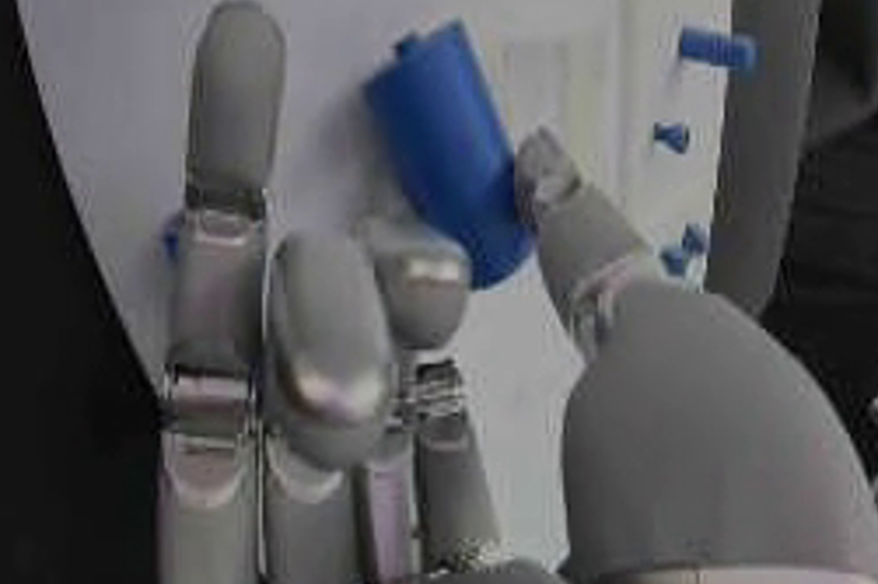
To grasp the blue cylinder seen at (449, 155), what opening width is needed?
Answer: 3.3 centimetres.
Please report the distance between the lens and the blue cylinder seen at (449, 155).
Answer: 12.3 centimetres.
